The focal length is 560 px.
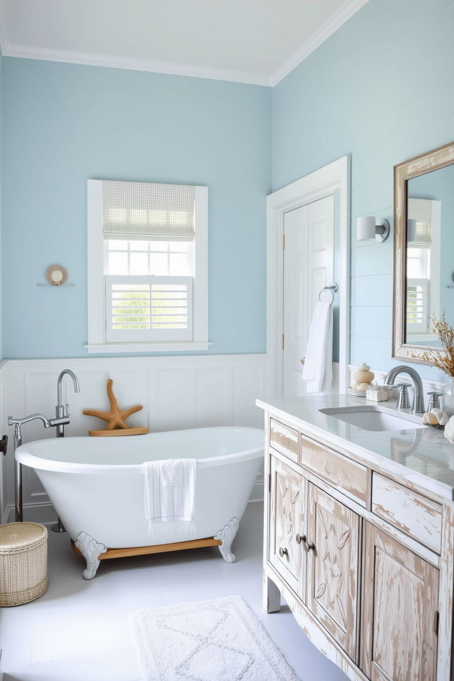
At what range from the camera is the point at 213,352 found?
3.97 metres

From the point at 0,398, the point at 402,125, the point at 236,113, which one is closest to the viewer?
the point at 402,125

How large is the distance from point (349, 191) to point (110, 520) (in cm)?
209

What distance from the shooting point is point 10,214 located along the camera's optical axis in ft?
11.5

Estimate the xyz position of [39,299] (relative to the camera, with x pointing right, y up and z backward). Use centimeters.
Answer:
(-119, 26, -358)

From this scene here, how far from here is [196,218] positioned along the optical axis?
12.6 ft

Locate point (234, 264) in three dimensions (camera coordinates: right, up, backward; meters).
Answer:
(0.05, 0.53, -3.97)

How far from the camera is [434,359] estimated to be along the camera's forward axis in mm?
2154

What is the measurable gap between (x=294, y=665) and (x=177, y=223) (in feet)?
8.84

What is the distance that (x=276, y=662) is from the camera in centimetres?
217

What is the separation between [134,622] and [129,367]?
5.56 ft

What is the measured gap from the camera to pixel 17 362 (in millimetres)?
3521

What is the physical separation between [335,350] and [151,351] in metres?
1.28

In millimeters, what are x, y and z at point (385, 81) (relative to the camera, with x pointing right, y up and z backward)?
(736, 1201, -2613)

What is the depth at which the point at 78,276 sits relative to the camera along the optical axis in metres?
3.65

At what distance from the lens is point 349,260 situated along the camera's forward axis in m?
2.96

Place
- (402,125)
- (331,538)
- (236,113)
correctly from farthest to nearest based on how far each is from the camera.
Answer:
(236,113) → (402,125) → (331,538)

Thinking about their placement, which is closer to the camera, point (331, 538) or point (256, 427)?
point (331, 538)

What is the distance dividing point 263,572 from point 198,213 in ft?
7.65

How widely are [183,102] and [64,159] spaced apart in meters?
0.89

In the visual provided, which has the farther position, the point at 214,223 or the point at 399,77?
the point at 214,223

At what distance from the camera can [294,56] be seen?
352 centimetres

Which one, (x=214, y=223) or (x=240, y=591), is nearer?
(x=240, y=591)
